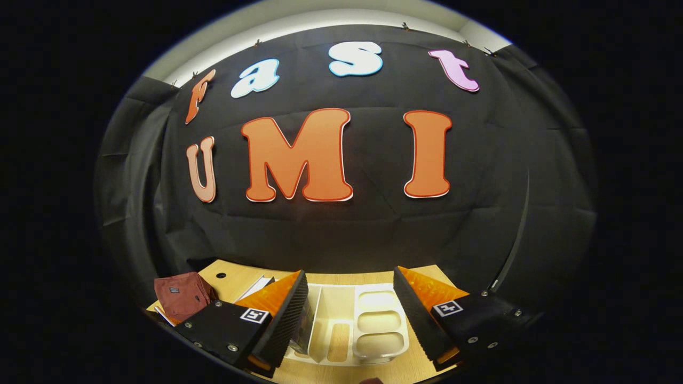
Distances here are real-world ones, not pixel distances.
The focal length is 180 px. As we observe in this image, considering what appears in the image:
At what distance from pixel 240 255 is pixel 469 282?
108.6 centimetres

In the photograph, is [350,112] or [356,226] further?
[356,226]

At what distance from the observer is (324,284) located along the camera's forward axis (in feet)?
1.885

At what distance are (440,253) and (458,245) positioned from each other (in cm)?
8.5

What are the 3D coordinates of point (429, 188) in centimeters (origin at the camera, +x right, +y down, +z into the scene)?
(26.0, -2.7, 46.2)

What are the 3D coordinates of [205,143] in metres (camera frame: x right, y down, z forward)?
(-0.537, -0.239, 0.483)

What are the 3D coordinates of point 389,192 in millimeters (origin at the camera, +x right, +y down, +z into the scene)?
(135, -12, 471)

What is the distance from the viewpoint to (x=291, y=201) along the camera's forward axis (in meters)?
0.504

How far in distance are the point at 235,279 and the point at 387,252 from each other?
0.657 meters

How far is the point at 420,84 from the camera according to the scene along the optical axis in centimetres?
39.2

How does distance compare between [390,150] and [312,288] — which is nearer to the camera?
[312,288]

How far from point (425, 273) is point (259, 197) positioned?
688 millimetres

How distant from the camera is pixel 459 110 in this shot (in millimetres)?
395

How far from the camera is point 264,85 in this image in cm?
44.6

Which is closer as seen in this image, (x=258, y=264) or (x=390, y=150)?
(x=390, y=150)

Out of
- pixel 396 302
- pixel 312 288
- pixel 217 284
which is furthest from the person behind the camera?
pixel 217 284

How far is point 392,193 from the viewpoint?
47.2 centimetres

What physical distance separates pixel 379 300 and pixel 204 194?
762 millimetres

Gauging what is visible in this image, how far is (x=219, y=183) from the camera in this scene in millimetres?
521

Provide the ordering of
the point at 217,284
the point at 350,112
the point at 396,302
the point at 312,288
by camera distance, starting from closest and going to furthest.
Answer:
the point at 396,302, the point at 312,288, the point at 350,112, the point at 217,284

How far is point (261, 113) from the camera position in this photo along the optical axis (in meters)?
0.456

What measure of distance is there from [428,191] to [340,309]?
17.53 inches

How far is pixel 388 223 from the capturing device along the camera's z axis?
507 millimetres
